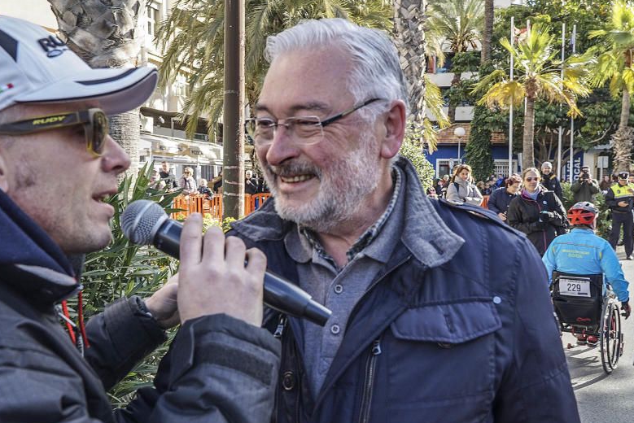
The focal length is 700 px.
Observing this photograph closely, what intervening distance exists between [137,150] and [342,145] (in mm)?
4396

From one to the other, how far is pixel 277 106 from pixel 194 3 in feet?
60.2

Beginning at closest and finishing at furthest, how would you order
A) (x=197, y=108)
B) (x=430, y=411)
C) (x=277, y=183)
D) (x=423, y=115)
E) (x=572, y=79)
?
(x=430, y=411) → (x=277, y=183) → (x=423, y=115) → (x=197, y=108) → (x=572, y=79)

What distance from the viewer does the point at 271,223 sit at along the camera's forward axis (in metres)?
2.20

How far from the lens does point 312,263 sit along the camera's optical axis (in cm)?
212

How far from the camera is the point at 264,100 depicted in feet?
6.87

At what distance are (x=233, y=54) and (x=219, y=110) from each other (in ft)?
45.6

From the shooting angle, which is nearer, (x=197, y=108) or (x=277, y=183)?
(x=277, y=183)

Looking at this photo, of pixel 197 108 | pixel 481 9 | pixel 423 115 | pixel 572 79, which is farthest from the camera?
pixel 481 9

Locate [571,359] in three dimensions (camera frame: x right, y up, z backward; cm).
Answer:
(288, -168, -796)

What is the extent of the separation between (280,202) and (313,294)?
0.98 feet

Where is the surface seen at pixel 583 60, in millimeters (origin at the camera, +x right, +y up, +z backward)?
(10761, 6085, -28607)

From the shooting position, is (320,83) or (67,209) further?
(320,83)

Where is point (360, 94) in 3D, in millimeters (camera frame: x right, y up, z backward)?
(129, 342, -2060)

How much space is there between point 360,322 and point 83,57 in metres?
4.70

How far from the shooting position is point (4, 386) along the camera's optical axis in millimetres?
1048

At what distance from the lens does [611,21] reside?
32595 millimetres

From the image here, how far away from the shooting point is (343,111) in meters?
2.04

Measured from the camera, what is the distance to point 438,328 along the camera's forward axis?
1.82 meters

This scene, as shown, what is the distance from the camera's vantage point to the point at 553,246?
762cm

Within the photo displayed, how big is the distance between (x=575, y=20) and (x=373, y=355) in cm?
3954

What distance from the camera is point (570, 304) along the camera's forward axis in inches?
291

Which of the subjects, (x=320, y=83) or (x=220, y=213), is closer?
(x=320, y=83)
